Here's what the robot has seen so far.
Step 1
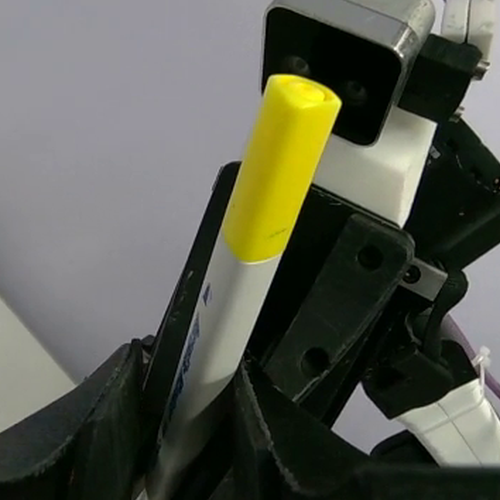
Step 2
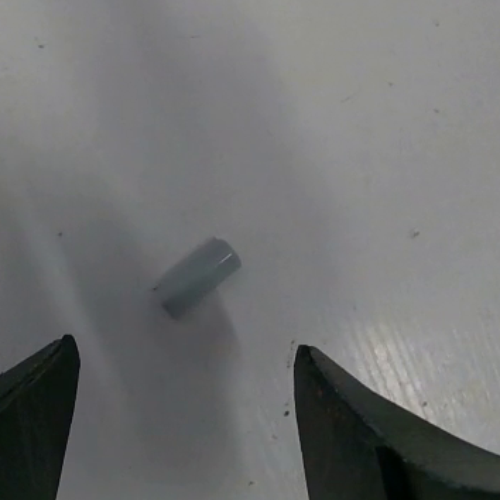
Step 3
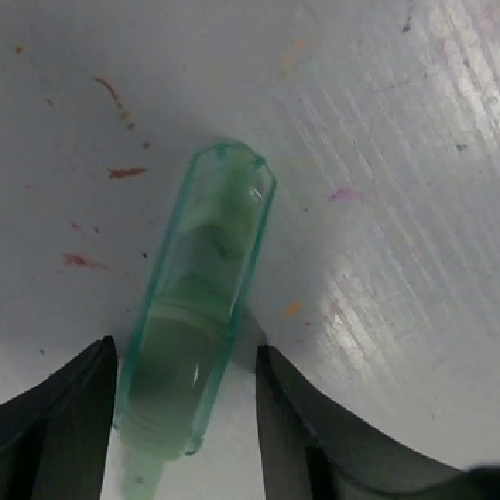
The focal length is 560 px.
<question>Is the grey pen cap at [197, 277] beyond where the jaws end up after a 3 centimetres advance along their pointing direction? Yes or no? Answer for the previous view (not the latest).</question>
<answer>yes</answer>
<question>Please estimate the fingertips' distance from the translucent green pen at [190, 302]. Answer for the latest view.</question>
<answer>2.4 centimetres</answer>
